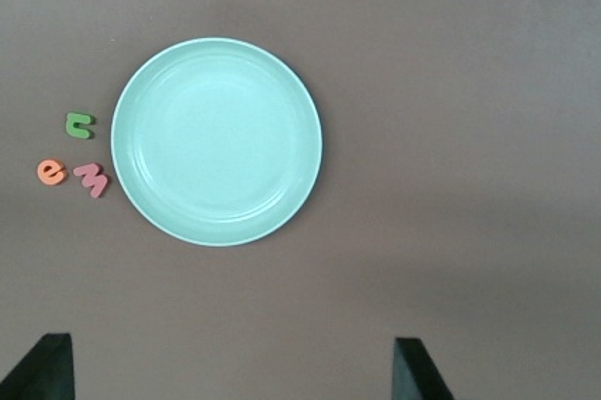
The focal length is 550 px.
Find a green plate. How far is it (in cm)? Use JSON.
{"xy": [216, 128], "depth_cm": 52.9}
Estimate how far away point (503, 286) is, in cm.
54.9
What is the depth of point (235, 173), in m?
0.54
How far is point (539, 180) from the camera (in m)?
0.53
